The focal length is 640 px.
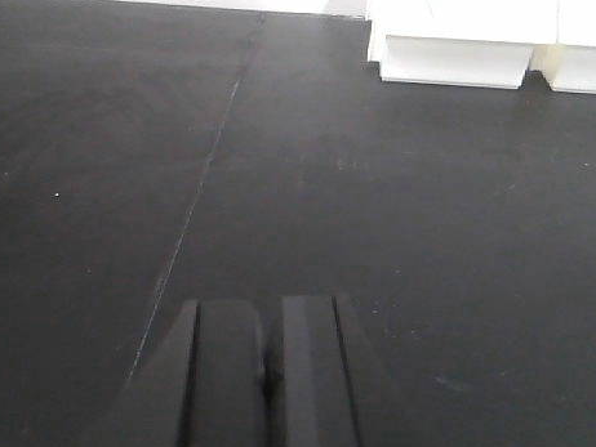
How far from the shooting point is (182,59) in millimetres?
641

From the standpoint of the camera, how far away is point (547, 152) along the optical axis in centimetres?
52.0

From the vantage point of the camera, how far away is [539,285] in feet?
1.27

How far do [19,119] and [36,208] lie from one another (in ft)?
0.46

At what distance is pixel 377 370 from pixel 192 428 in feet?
0.09

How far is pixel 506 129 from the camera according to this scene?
55.1 cm

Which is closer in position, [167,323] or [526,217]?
[167,323]

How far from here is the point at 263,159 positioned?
488 mm

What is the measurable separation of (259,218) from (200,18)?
1.341 ft

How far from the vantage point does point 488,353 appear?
0.34 m

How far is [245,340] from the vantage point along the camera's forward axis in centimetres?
9.7

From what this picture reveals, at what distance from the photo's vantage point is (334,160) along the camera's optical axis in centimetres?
49.1

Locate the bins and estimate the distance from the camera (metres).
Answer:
(536, 21), 0.574 metres

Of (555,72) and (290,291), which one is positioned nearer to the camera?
(290,291)

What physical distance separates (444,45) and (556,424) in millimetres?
365

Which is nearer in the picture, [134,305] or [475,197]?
[134,305]

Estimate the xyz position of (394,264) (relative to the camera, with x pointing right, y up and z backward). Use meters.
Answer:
(0.058, -0.025, -0.393)

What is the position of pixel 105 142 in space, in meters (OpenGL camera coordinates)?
(-0.153, 0.064, -0.494)
